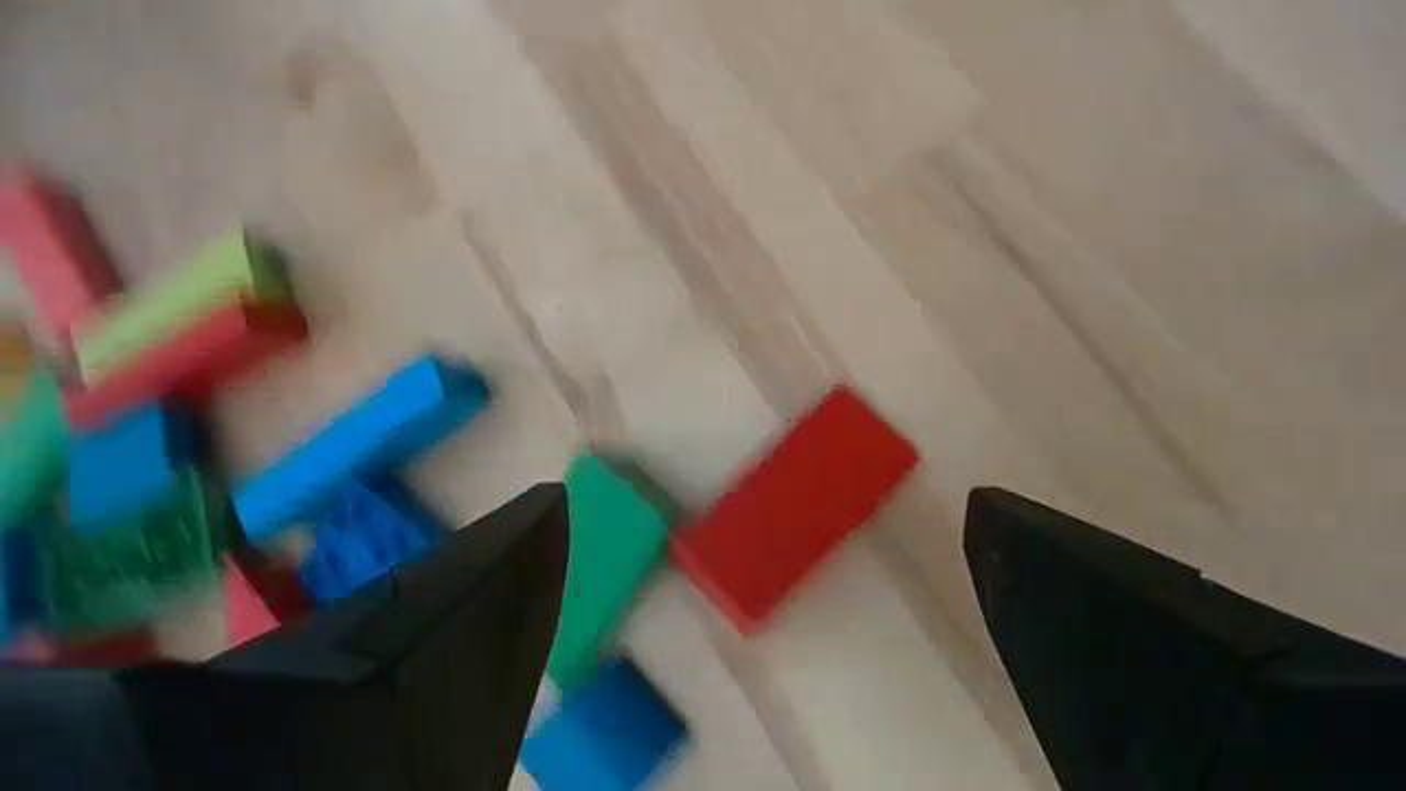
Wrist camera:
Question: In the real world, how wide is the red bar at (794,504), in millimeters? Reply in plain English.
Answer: The width across the red bar at (794,504) works out to 27mm.

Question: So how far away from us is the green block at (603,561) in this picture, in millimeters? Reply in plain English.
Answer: The distance between the lens and the green block at (603,561) is 176mm.

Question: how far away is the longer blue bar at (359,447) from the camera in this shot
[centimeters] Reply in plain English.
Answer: The estimated depth of the longer blue bar at (359,447) from the camera is 19.3cm.

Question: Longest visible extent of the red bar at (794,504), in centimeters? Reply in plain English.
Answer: In real life, the red bar at (794,504) is about 5.9cm long.

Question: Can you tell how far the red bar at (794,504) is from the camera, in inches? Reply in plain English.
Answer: Seen from the camera, the red bar at (794,504) lies at a depth of 6.7in.

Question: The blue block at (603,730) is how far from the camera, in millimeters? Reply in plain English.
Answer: Relative to the camera, the blue block at (603,730) sits at a depth of 170mm.

